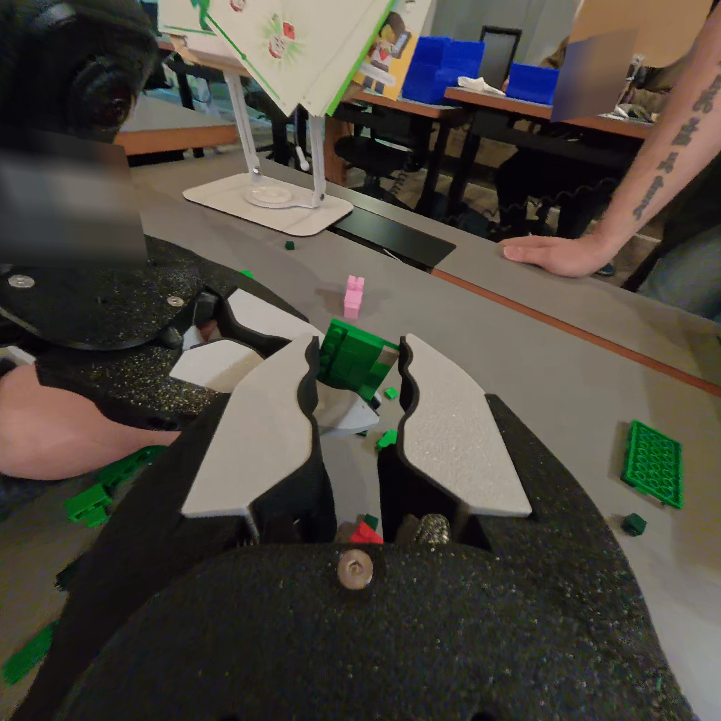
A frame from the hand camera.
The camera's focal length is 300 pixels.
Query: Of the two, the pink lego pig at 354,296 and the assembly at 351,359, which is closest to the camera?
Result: The assembly is the nearer one.
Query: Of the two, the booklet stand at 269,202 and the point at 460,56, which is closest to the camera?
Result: The booklet stand at 269,202 is the nearer one.
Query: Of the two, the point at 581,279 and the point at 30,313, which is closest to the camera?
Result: The point at 30,313 is the nearer one.
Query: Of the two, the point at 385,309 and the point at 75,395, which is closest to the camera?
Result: The point at 75,395 is the nearer one.
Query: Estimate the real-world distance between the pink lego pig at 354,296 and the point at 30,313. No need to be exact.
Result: ~234 millimetres
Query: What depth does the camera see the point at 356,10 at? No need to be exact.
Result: Looks like 270 millimetres.
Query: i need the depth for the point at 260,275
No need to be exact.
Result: I'd say 335 millimetres.
